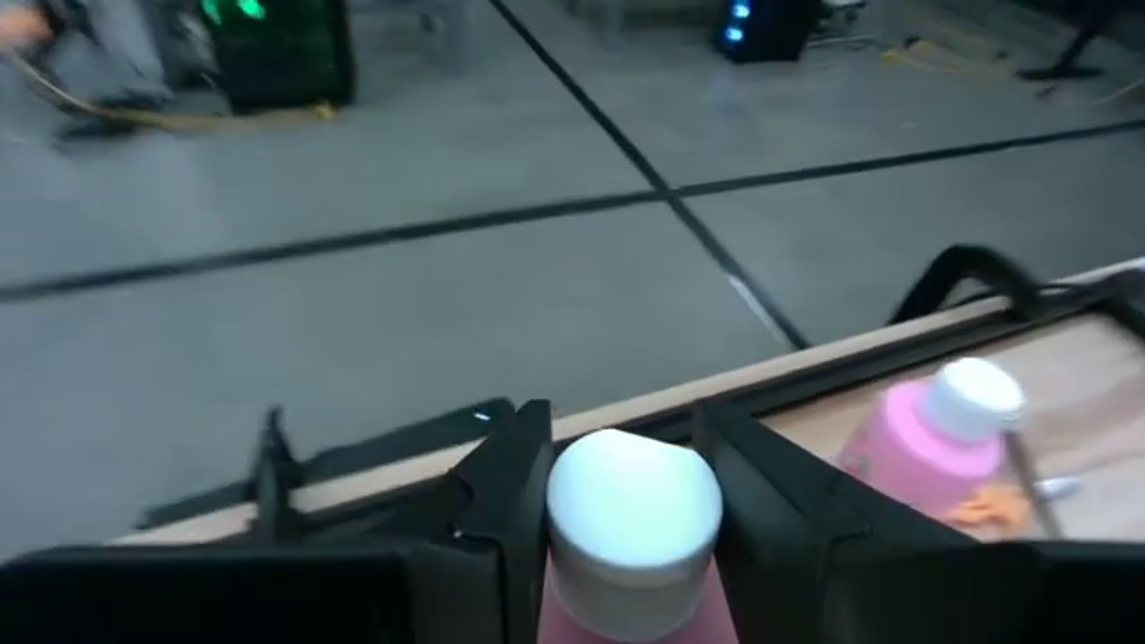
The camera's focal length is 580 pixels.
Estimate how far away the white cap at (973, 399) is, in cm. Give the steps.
True size ~ 3.3 cm
Edge pixels: (955, 437), (992, 364)
Size in the image = sqrt((992 - 955)**2 + (437 - 364)**2) = 82 px
Distance = focal length * true size / size in the image = 580 * 3.3 / 82 = 23.3 cm
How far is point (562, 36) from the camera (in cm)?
329.9
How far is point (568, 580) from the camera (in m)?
0.088
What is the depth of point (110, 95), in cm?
233.0
